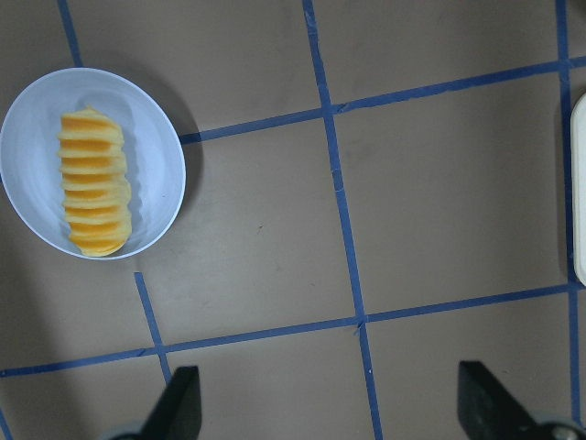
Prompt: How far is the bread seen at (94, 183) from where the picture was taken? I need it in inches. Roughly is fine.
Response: Maybe 17 inches.

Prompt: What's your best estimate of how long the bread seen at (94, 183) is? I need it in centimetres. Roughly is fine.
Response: Roughly 15 centimetres at its longest.

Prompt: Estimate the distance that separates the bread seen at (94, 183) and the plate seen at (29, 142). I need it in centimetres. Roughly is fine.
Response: About 10 centimetres.

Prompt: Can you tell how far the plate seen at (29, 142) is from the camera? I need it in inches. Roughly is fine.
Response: Its depth is about 18 inches.

